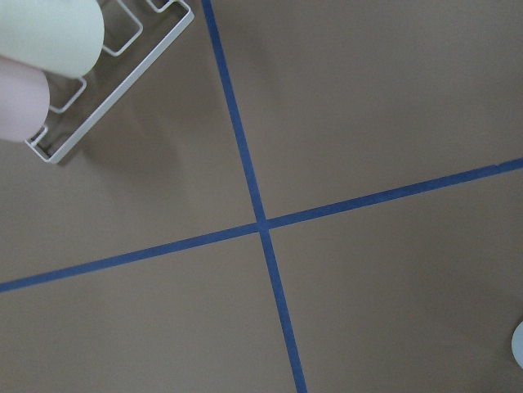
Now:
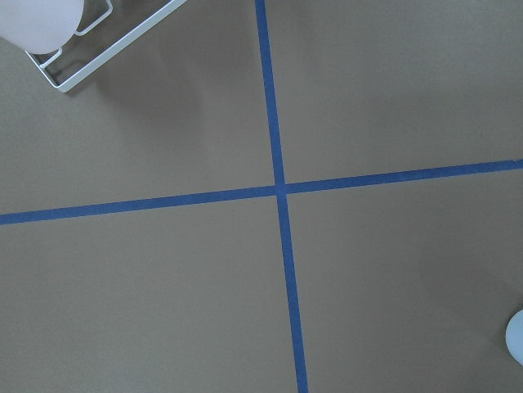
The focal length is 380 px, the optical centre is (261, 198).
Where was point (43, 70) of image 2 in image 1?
[35, 146]
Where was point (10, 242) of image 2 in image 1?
[25, 306]
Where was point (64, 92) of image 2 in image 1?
[55, 163]
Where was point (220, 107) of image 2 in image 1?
[195, 156]
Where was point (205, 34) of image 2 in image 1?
[173, 90]
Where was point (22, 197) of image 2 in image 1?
[31, 264]
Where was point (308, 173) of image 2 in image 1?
[287, 206]
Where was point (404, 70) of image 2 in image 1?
[367, 91]
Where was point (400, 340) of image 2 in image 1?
[401, 361]
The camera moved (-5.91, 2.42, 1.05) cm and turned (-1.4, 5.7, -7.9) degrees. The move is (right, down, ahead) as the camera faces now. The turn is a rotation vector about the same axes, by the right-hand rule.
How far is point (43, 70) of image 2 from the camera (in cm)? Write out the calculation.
In image 1: (35, 146)
Lens distortion: small
With the camera's turn undone = (35, 146) rotated by (1.4, -5.7, 7.9) degrees = (-10, 97)
Disparity in x = -10 - 43 = -53 px
Pixels from centre = -10 - 261 = -271 px
Depth = (focal length * move right - pixels from centre * move ahead) / disparity = (380 * (-5.91) - (-271) * 1.05) / (-53) = (-2245.8 - (-284.55)) / (-53) = -1961.25 / (-53) = 37.0 cm
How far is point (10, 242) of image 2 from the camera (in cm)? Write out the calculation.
In image 1: (25, 306)
Lens distortion: small
With the camera's turn undone = (25, 306) rotated by (1.4, -5.7, 7.9) degrees = (-43, 265)
Disparity in x = -43 - 10 = -53 px
Pixels from centre = -43 - 261 = -304 px
Depth = (focal length * move right - pixels from centre * move ahead) / disparity = (380 * (-5.91) - (-304) * 1.05) / (-53) = (-2245.8 - (-319.2)) / (-53) = -1926.6 / (-53) = 36.4 cm
